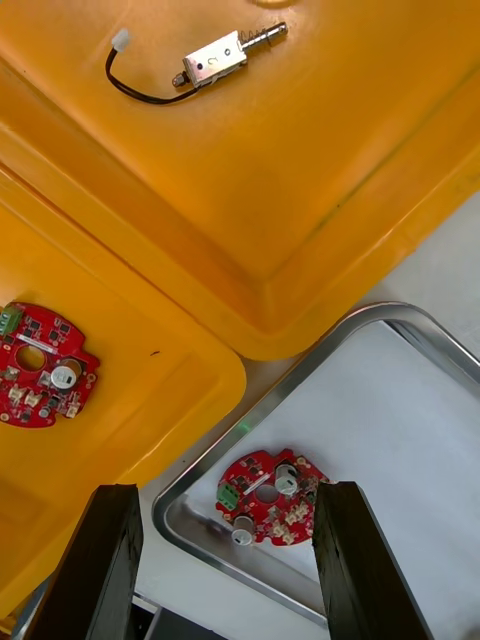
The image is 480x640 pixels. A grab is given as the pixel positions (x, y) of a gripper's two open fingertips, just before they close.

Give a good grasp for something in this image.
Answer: [[92, 65], [164, 77]]

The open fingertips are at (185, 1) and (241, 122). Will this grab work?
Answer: Yes

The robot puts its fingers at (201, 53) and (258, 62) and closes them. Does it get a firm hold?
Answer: No

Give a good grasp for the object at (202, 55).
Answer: [[205, 23], [236, 98]]

